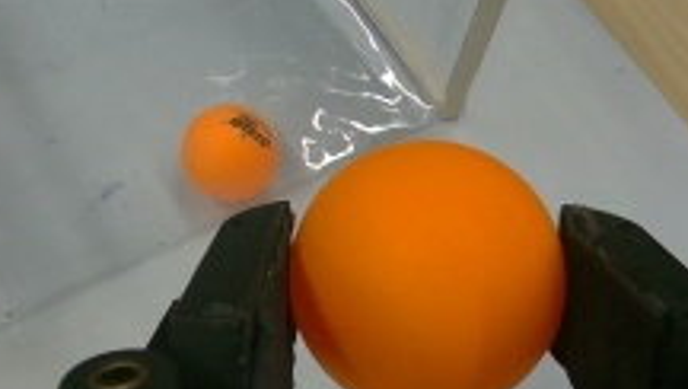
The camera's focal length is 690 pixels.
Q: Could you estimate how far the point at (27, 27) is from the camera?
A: Approximately 33.4 centimeters
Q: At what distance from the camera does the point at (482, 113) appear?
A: Approximately 33.8 centimeters
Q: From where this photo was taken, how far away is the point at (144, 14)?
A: Approximately 34.3 centimeters
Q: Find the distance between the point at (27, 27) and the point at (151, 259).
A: Approximately 13.4 centimeters
